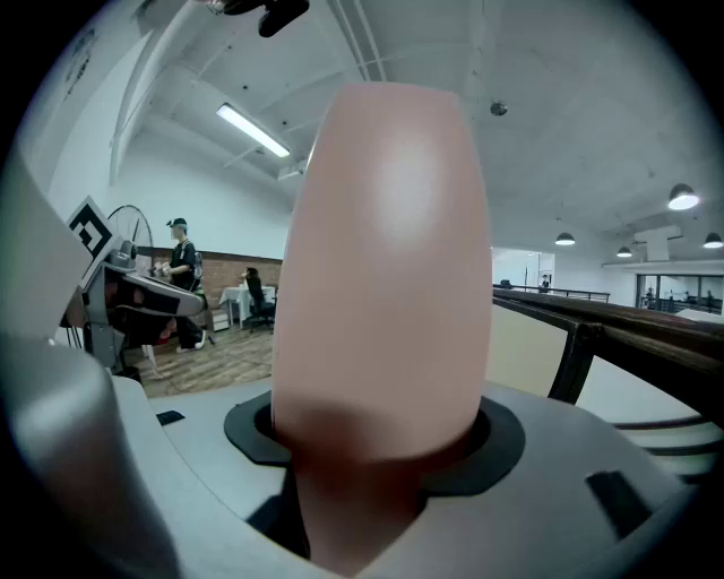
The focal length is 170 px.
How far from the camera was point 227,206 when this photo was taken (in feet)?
8.59

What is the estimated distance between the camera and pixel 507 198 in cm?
362.0

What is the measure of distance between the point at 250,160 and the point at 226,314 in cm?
301.4

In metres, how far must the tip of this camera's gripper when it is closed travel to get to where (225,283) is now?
4.05

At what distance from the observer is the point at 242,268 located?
3267 millimetres

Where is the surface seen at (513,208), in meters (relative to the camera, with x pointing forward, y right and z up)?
(3.676, 4.062, 2.222)

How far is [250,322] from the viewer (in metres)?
3.18

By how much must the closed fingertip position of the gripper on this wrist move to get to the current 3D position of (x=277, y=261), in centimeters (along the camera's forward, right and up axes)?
(408.6, -238.5, 74.3)

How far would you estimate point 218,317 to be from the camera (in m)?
2.54

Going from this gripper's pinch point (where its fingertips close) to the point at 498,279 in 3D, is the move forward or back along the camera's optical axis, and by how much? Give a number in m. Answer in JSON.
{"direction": "forward", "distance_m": 4.901}

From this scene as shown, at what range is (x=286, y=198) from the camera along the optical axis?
400.4 cm

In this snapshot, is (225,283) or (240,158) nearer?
(240,158)

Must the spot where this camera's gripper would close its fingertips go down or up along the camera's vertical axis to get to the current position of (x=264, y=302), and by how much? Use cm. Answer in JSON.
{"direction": "down", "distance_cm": 20.8}

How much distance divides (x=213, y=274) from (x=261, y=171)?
7.607ft

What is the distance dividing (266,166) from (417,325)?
418.4 cm

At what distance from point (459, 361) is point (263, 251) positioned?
4.48 metres

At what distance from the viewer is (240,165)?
246.6cm

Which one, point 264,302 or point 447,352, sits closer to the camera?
point 447,352

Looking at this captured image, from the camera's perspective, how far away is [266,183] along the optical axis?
3291mm

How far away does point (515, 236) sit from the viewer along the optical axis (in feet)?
12.85

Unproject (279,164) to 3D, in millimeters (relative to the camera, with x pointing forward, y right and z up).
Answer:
(2762, -1763, 2473)

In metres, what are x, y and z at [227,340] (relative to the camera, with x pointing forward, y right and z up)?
(2.248, -2.270, -0.864)

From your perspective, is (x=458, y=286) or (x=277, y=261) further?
(x=277, y=261)

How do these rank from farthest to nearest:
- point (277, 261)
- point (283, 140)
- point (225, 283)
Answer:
point (277, 261) → point (225, 283) → point (283, 140)

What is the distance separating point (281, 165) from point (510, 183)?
5.21m

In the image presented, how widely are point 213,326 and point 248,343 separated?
0.96m

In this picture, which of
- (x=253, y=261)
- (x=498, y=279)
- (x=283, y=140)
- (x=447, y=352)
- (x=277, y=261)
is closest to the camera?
(x=447, y=352)
